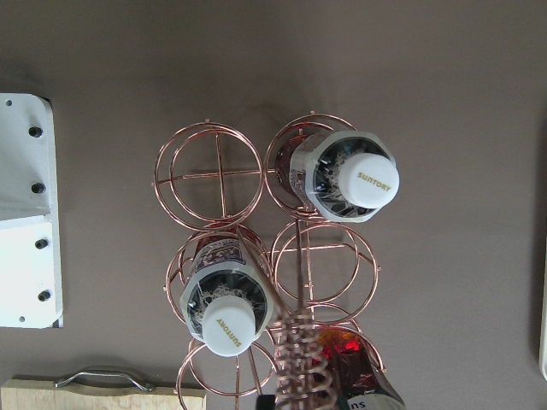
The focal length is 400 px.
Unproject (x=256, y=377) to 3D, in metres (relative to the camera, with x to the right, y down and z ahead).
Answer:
(-0.020, 0.197, 0.461)

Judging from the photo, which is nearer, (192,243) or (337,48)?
(337,48)

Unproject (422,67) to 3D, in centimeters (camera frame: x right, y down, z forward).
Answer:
(15.5, -14.6, 41.4)

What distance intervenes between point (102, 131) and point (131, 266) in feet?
0.500

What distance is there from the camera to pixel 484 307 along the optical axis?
448mm

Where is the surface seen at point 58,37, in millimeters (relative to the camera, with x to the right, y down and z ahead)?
(-228, -180, 418)

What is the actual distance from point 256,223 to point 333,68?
18.4 cm

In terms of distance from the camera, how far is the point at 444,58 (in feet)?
1.353

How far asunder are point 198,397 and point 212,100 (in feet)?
1.096

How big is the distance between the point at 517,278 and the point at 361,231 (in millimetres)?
183

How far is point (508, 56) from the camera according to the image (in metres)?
0.411

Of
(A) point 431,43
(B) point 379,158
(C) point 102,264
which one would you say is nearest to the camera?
(B) point 379,158

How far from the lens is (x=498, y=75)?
413 millimetres

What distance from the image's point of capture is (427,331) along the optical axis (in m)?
0.453

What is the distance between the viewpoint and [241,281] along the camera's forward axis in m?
0.257

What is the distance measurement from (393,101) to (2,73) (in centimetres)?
42.0

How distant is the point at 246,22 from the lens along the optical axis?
41.2 cm

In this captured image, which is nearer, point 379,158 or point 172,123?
point 379,158

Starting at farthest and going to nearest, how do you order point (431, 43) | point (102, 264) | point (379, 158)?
point (102, 264), point (431, 43), point (379, 158)

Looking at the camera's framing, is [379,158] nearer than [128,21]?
Yes

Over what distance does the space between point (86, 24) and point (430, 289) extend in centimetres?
46.9

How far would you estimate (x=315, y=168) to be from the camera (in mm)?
254

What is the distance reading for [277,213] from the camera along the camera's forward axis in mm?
438
